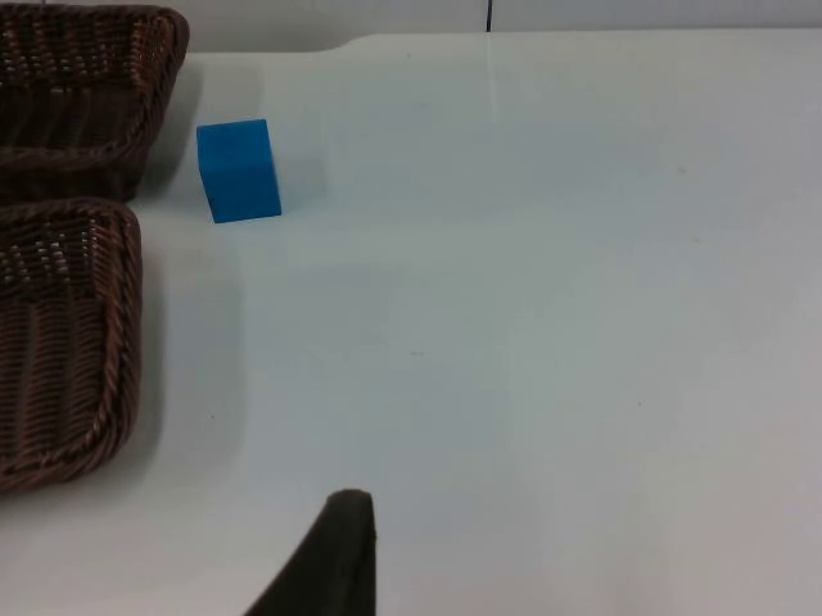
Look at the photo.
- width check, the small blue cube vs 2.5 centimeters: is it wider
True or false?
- True.
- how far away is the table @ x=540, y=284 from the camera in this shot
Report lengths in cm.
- Maybe 52.1 centimeters.
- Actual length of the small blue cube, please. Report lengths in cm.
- 6.8 centimeters end to end.
